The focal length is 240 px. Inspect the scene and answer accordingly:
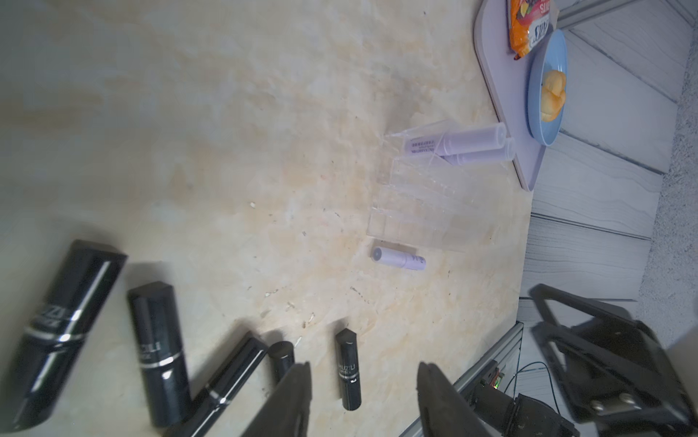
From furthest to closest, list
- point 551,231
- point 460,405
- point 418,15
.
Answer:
point 551,231, point 418,15, point 460,405

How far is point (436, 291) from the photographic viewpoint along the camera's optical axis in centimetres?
35.2

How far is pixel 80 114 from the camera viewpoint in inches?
4.43

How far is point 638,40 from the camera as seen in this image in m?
0.512

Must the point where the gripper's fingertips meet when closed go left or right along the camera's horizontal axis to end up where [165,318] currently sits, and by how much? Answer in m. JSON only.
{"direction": "left", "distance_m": 0.104}

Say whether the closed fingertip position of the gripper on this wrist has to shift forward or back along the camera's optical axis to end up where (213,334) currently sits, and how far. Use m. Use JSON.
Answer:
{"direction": "forward", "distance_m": 0.068}

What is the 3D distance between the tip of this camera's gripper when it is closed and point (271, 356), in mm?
117

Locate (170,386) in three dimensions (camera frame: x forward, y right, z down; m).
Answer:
(0.136, -0.105, 0.081)

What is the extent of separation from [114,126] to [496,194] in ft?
1.625

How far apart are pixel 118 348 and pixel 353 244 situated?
169mm

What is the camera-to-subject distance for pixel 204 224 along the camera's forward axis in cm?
15.1

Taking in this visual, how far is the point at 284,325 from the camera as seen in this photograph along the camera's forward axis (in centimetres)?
19.7

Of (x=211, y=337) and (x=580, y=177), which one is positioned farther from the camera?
(x=580, y=177)

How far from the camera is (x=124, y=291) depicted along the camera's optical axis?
13.1 cm

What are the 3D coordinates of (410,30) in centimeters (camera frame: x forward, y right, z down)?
(24.6, 5.3, -18.9)

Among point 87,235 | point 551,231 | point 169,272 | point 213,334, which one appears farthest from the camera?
point 551,231

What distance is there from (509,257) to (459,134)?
0.461 m

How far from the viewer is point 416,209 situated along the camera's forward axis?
29.1 centimetres

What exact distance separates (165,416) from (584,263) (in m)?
0.839

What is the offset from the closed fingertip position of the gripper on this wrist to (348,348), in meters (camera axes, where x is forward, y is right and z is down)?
(0.129, -0.009, 0.050)

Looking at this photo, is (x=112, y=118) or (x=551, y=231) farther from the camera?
(x=551, y=231)

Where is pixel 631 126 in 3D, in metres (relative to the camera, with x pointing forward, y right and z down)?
(0.534, 0.599, -0.216)

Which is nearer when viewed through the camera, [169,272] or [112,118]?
[112,118]

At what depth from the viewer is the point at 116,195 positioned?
12.4cm

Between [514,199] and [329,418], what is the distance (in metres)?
0.506

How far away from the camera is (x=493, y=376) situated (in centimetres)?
51.7

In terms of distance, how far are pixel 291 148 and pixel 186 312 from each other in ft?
0.403
